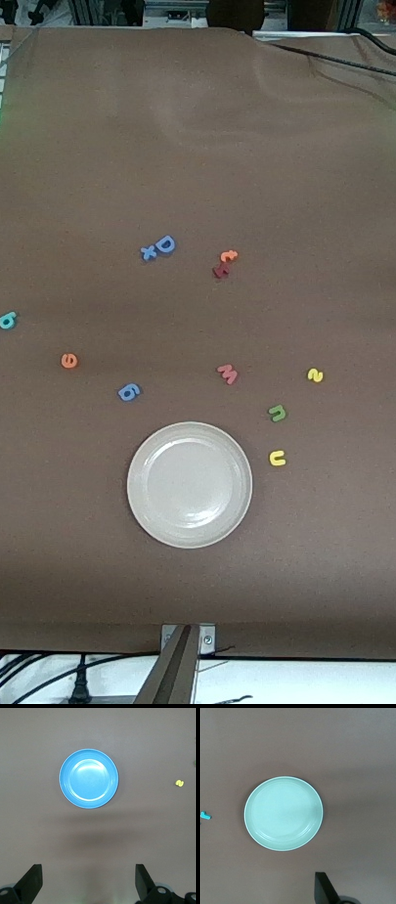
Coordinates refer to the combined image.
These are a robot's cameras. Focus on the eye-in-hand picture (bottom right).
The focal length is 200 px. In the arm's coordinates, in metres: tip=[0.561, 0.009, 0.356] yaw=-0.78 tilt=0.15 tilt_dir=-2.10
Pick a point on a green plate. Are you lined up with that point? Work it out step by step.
Green plate: pixel (284, 814)
Where the gripper would land: (258, 790)
Gap right in the image ≈ 0.064 m
Gap up in the image ≈ -0.068 m
Image right, in the arm's axes = (cos(yaw), sin(yaw)) = (cos(-0.78), sin(-0.78)) = (0.711, -0.703)
Image up, in the arm's axes = (-sin(yaw), cos(yaw)) = (0.703, 0.711)
Move = gap right · image right + gap up · image up = 0.064 · (0.711, -0.703) + (-0.068) · (0.703, 0.711) = (-0.002, -0.093) m
New position = tip + move = (0.561, 0.009) + (-0.002, -0.093) = (0.559, -0.084) m
Distance to move = √((-0.002)² + (-0.093)²) = 0.093 m
Lined up (within 0.02 m)? 0.093 ≥ 0.02, so no
